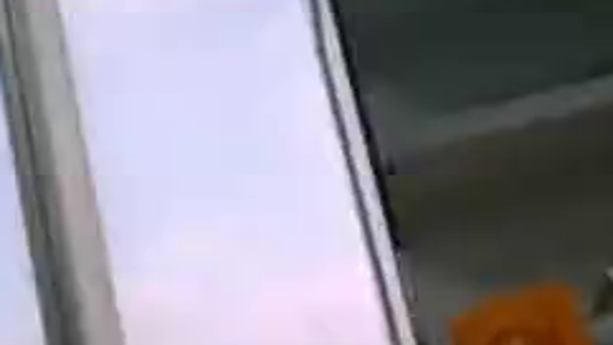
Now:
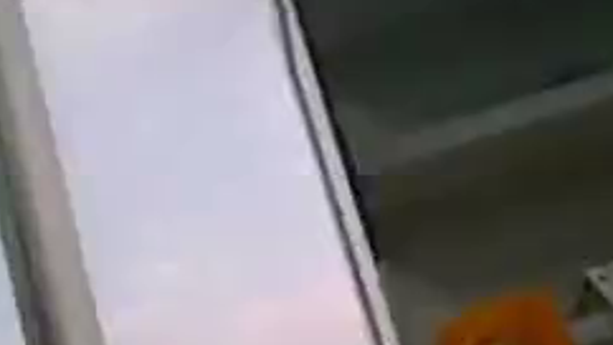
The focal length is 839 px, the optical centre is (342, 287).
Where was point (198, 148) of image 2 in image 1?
[223, 125]
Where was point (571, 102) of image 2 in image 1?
[603, 96]
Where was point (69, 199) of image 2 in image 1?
[92, 169]
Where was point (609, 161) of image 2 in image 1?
out of view
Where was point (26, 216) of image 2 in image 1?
[48, 185]
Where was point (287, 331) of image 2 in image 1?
[302, 313]
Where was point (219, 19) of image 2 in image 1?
out of view
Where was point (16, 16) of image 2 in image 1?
out of view
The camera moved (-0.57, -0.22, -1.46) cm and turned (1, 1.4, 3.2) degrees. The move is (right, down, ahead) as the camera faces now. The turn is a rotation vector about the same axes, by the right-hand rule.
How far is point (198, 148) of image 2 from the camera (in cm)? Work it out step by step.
Same point in image 1: (223, 125)
Lens distortion: small
With the camera's turn undone = (223, 125) rotated by (-1, -1.4, -3.2) degrees = (194, 147)
Disparity in x = 194 - 198 = -4 px, too small to triangulate
Depth by eye ~ 186.6 cm
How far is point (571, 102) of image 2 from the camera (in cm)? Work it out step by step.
Same point in image 1: (603, 96)
Lens distortion: small
With the camera's turn undone = (603, 96) rotated by (-1, -1.4, -3.2) degrees = (569, 99)
Disparity in y = 99 - 102 = -3 px, too small to triangulate
Depth by eye ~ 126.0 cm
